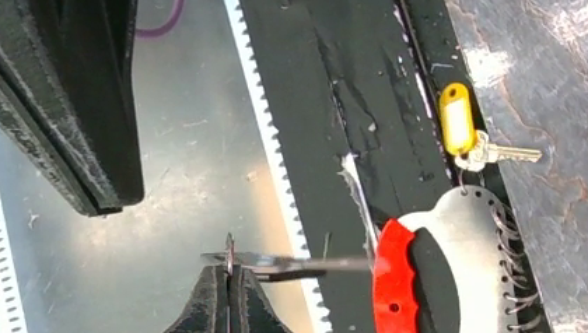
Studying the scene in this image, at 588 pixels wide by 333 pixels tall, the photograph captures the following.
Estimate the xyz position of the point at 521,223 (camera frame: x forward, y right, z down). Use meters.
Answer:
(0.381, 0.138, 0.035)

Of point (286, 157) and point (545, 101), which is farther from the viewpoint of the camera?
point (286, 157)

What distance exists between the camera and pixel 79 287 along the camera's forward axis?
0.57m

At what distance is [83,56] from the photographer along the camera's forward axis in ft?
0.36

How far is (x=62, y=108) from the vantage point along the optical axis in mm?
104

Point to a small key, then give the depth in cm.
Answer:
(503, 151), 38.9 cm

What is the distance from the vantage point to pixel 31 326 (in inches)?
23.74

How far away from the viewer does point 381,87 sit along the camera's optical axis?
42.7cm

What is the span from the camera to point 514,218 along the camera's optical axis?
1.281ft

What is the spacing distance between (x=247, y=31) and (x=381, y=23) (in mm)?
110

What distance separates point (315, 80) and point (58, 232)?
315mm

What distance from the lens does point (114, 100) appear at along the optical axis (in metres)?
0.12

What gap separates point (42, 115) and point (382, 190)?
336mm

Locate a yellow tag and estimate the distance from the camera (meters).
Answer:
[454, 119], 0.407 meters

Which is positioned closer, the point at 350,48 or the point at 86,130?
the point at 86,130

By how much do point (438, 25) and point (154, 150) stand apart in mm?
255

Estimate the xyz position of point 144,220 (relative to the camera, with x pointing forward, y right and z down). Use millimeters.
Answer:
(528, -134, 48)

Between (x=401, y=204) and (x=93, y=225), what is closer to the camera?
(x=401, y=204)

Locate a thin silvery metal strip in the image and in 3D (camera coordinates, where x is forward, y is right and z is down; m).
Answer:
(304,263), at (0.448, 0.007, 0.073)

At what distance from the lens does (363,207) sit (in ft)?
1.40
